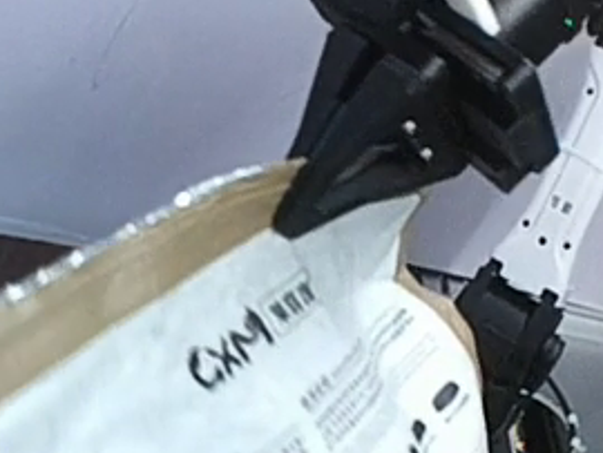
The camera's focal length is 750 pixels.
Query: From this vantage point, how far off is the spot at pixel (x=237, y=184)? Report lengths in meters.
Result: Maybe 0.261 meters.
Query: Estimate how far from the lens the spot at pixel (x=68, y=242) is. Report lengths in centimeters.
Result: Roughly 74.6 centimeters.
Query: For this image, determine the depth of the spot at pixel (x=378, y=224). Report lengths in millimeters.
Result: 328 millimeters from the camera.
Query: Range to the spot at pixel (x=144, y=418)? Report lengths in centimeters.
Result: About 21.8 centimeters.
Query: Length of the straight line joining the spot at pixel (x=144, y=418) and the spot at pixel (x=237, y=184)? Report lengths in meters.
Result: I'd say 0.088 meters.
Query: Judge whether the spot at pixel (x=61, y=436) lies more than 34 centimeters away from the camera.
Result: no
